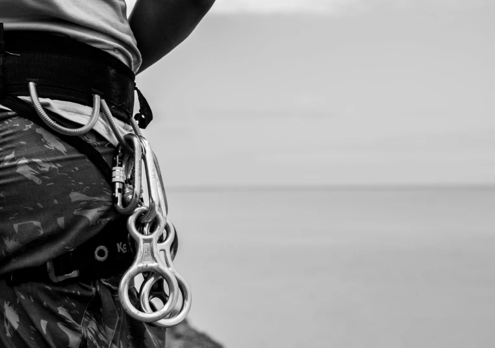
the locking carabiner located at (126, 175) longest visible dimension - 98 mm
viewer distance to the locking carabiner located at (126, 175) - 1187 mm
